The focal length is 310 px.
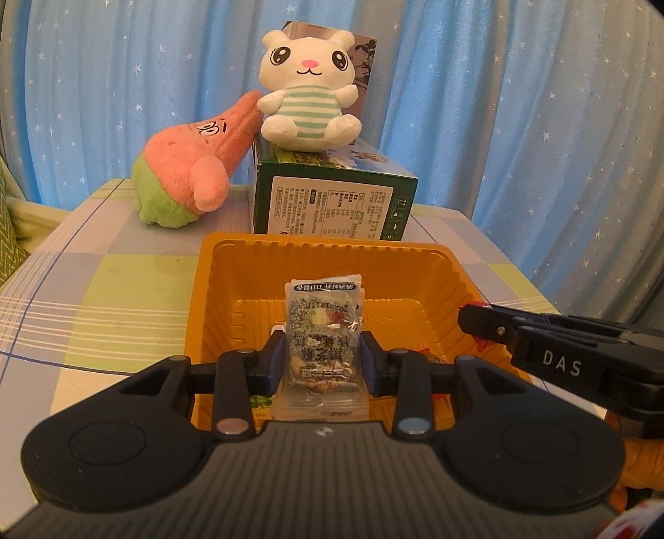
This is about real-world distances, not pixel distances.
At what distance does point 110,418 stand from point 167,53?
2.516 ft

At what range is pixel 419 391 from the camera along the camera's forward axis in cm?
7.5

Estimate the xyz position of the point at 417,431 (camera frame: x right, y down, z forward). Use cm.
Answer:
(2.0, 3.6, 5.7)

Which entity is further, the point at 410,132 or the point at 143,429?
the point at 410,132

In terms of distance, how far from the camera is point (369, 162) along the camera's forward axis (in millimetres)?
392

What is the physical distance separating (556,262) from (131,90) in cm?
136.5

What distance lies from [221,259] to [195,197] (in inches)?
4.66

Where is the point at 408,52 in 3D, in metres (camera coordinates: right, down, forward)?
(0.177, -0.440, 0.525)

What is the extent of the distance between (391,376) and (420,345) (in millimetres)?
237

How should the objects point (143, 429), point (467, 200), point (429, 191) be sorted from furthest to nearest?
point (429, 191), point (467, 200), point (143, 429)

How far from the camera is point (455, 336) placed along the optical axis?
0.993 ft

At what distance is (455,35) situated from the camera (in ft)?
1.70

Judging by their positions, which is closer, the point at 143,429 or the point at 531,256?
the point at 143,429

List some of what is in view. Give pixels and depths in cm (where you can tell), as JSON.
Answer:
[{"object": "orange plastic tray", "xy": [316, 253], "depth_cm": 31.1}, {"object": "green box", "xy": [332, 203], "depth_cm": 37.3}, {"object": "taller box", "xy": [361, 71], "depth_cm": 40.7}, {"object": "clear snack packet", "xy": [322, 332]}, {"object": "white bunny plush", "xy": [309, 91], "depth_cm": 32.8}]

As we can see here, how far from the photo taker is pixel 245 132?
0.43 m

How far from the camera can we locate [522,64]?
20.10 inches

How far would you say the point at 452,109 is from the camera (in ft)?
2.01

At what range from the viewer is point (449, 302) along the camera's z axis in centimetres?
32.1
